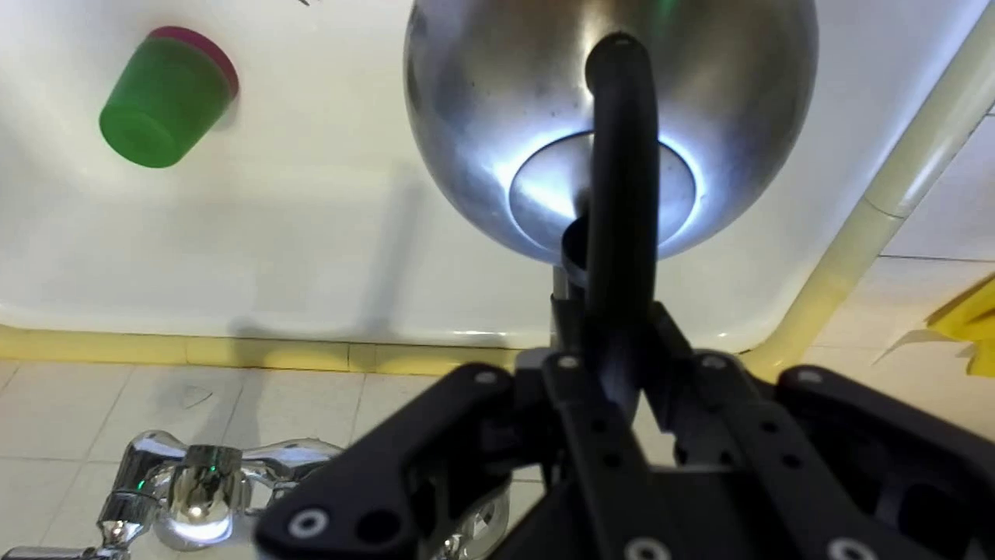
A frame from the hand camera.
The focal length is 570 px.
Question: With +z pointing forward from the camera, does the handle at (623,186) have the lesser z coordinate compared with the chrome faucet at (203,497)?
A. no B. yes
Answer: B

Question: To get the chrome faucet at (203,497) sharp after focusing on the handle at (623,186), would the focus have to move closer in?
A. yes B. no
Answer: B

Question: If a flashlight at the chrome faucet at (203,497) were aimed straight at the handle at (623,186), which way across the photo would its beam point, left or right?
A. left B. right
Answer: B

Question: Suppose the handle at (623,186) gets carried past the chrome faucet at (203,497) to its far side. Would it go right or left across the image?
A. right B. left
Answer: B

